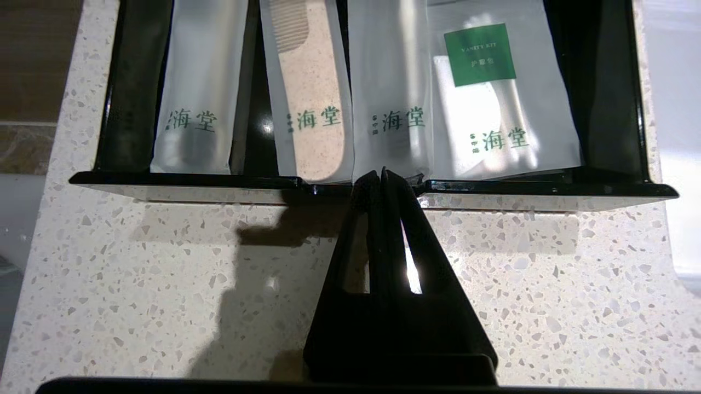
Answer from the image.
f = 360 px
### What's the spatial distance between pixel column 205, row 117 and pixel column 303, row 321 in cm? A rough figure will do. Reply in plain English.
The distance from pixel column 205, row 117 to pixel column 303, row 321 is 10 centimetres.

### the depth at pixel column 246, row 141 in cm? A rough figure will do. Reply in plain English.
The distance from the camera to pixel column 246, row 141 comes out to 18 centimetres.

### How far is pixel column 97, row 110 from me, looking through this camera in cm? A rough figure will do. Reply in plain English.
Pixel column 97, row 110 sits 19 centimetres from the camera.

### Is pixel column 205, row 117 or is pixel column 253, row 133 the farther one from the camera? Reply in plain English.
Of pixel column 205, row 117 and pixel column 253, row 133, the one sitting further away is pixel column 253, row 133.

